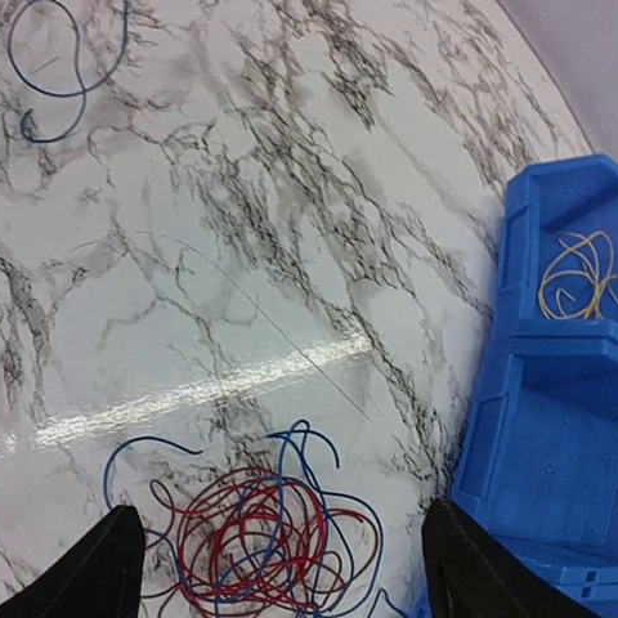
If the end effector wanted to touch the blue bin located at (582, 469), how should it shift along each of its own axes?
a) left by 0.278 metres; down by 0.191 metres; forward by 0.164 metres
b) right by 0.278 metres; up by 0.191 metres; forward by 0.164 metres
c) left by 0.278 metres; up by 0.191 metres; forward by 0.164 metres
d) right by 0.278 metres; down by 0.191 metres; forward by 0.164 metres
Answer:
d
